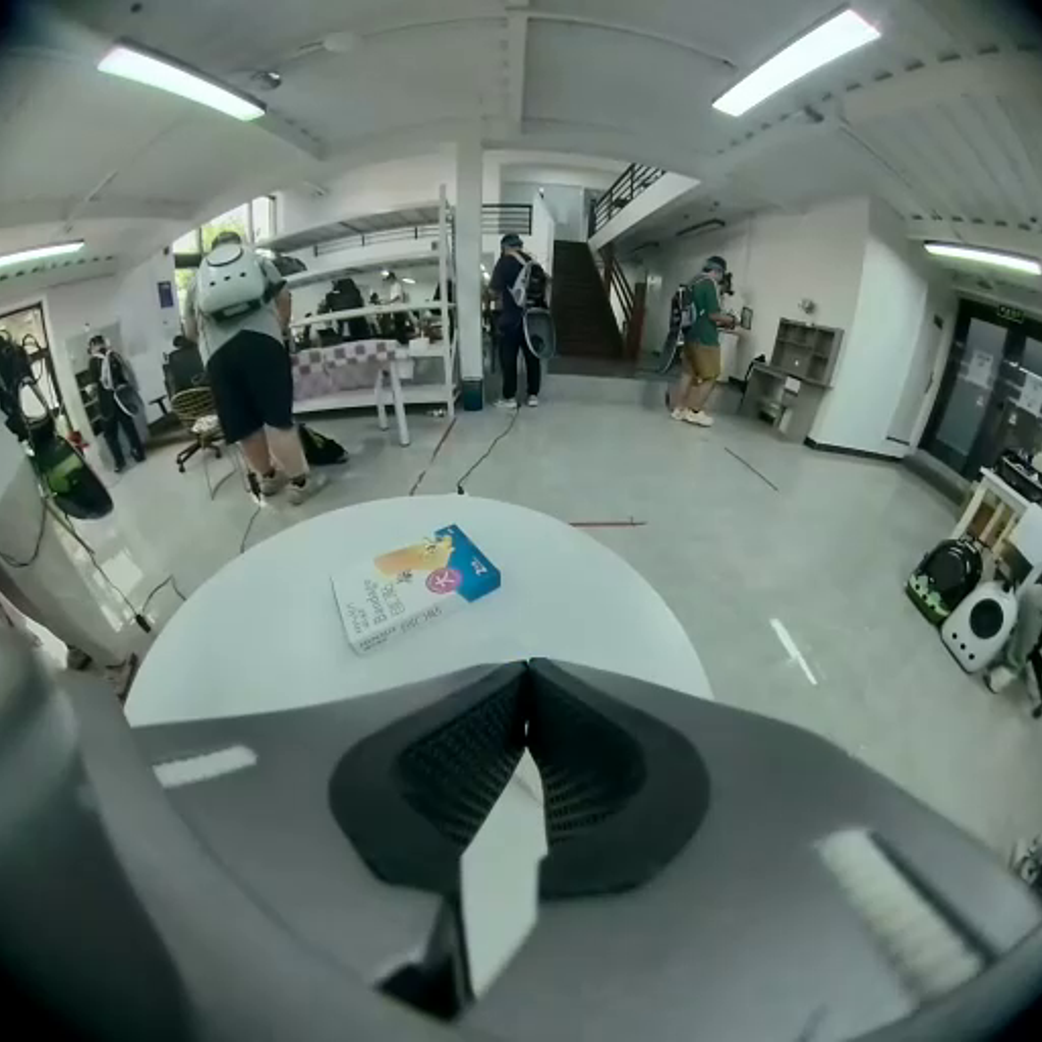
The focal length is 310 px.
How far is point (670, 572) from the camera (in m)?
1.186
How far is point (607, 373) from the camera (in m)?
3.223
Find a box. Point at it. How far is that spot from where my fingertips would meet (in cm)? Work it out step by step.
Where the fingertips would meet: pixel (516, 658), depth ≈ 10.7 cm
Box: pixel (389, 595), depth ≈ 23.0 cm
Forward = object depth - fingertip depth = 23.0 - 10.7 = 12.3 cm
Right of the fingertips ≈ -11.0 cm
Down from the fingertips ≈ 1.3 cm
Total distance = sqrt(forward^2 + right^2 + down^2) = sqrt(12.3^2 + (-11.0)^2 + 1.3^2) = 16.6 cm
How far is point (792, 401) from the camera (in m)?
2.410
